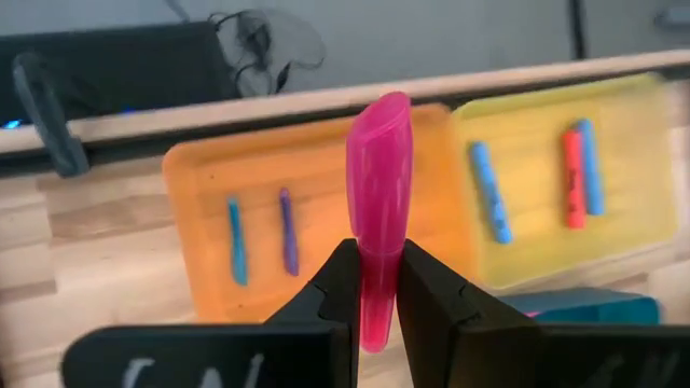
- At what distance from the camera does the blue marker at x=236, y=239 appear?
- It's 33.9 cm away.
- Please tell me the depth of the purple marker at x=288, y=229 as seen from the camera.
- Approximately 35.1 cm.
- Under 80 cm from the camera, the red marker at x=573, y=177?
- Yep.
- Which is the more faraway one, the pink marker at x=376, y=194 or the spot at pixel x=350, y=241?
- The spot at pixel x=350, y=241 sits farther back.
